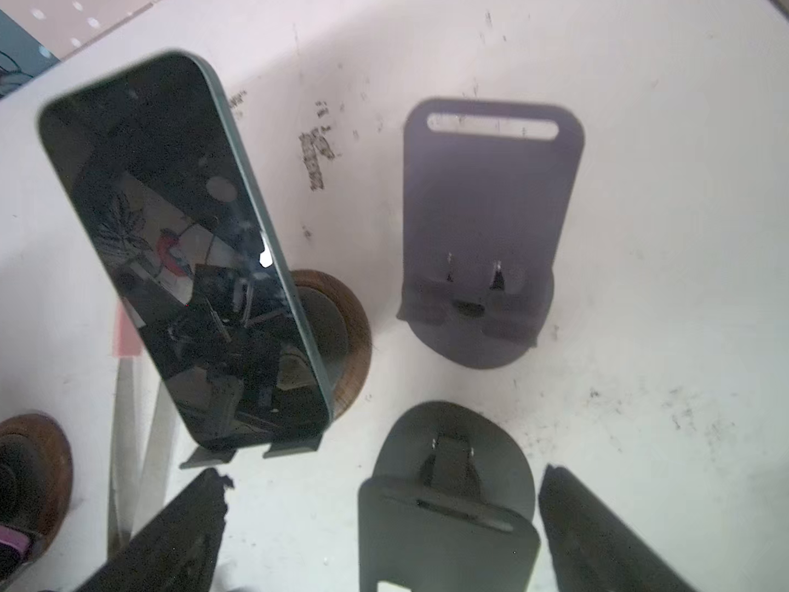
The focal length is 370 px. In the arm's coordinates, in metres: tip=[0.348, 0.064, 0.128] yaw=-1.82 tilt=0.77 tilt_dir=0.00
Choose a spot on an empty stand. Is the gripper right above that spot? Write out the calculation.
Empty stand: pixel (449, 544)
Spot straight below the gripper: (432, 432)
Offset right in the image ≈ 0.012 m
Offset up in the image ≈ -0.026 m
Image right, in the arm's axes = (cos(yaw), sin(yaw)) = (cos(-1.82), sin(-1.82)) = (-0.247, -0.969)
Image up, in the arm's axes = (-sin(yaw), cos(yaw)) = (0.969, -0.247)
Move = offset right * image right + offset up * image up = 0.012 * (-0.247, -0.969) + (-0.026) * (0.969, -0.247) = (-0.028, -0.005) m
New position = tip + move = (0.348, 0.064) + (-0.028, -0.005) = (0.320, 0.059) m
Length of the move = sqrt((-0.028)^2 + (-0.005)^2) = 0.028 m
Lined up (within 0.02 m)? 0.028 >= 0.02, so no
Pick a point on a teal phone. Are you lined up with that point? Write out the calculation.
Teal phone: pixel (187, 248)
Spot straight below the gripper: (432, 432)
Offset right in the image ≈ -0.079 m
Offset up in the image ≈ 0.070 m
Image right, in the arm's axes = (cos(yaw), sin(yaw)) = (cos(-1.82), sin(-1.82)) = (-0.247, -0.969)
Image up, in the arm's axes = (-sin(yaw), cos(yaw)) = (0.969, -0.247)
Move = offset right * image right + offset up * image up = -0.079 * (-0.247, -0.969) + 0.070 * (0.969, -0.247) = (0.087, 0.059) m
New position = tip + move = (0.348, 0.064) + (0.087, 0.059) = (0.435, 0.123) m
Length of the move = sqrt(0.087^2 + 0.059^2) = 0.105 m
Lined up (within 0.02 m)? 0.105 >= 0.02, so no
